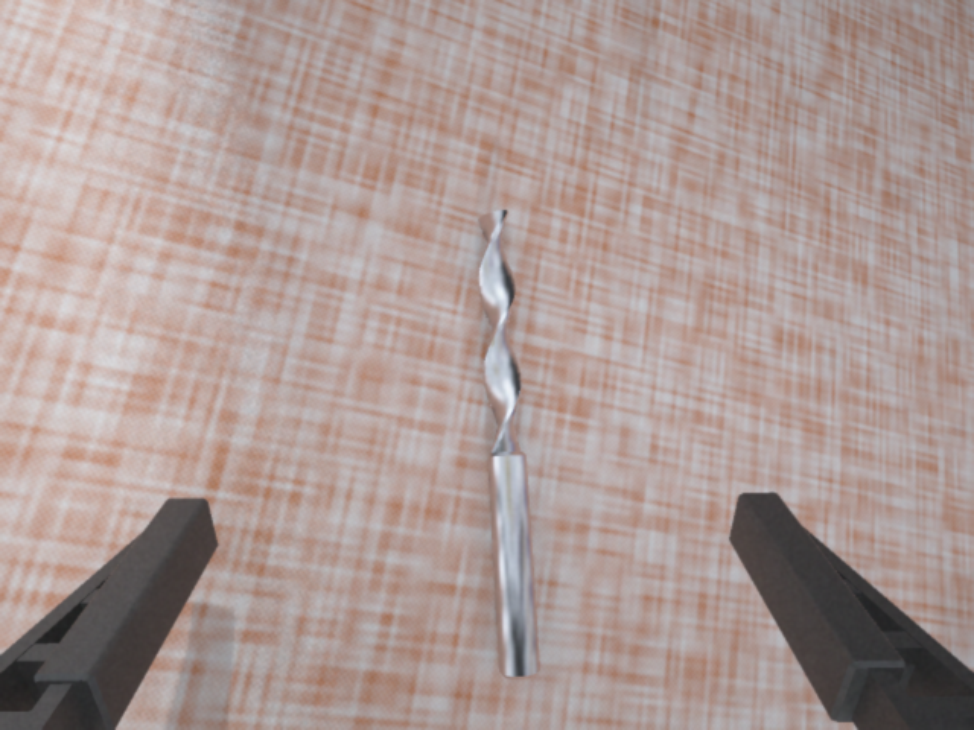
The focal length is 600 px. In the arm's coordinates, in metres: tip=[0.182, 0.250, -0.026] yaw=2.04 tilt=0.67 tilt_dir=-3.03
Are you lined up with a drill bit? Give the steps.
Drill bit: pixel (507, 469)
Spot straight below the gripper: (443, 512)
Error right in the image ≈ 0.010 m
Error up in the image ≈ 0.008 m
Image right, in the arm's axes = (cos(yaw), sin(yaw)) = (cos(2.04), sin(2.04)) = (-0.452, 0.892)
Image up, in the arm's axes = (-sin(yaw), cos(yaw)) = (-0.892, -0.452)
Move = error right × image right + error up × image up = 0.010 × (-0.452, 0.892) + 0.008 × (-0.892, -0.452) = (-0.012, 0.005) m
New position = tip + move = (0.182, 0.250) + (-0.012, 0.005) = (0.170, 0.255) m
Length of the move = √((-0.012)² + 0.005²) = 0.013 m
Lined up (within 0.02 m)? 0.013 < 0.02, so yes
